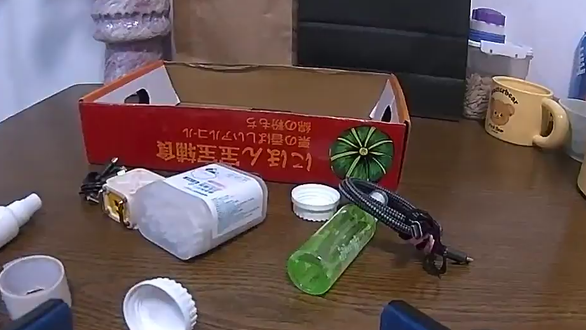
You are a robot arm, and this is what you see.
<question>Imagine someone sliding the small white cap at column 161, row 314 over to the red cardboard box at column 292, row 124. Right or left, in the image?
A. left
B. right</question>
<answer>B</answer>
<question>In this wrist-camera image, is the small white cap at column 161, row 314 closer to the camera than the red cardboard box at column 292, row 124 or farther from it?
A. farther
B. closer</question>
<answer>B</answer>
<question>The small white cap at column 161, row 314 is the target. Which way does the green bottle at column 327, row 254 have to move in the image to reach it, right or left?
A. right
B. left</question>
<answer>B</answer>
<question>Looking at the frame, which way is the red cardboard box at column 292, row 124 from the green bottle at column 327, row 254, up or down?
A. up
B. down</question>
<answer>A</answer>
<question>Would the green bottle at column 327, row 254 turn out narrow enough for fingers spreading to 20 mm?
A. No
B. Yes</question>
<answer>A</answer>
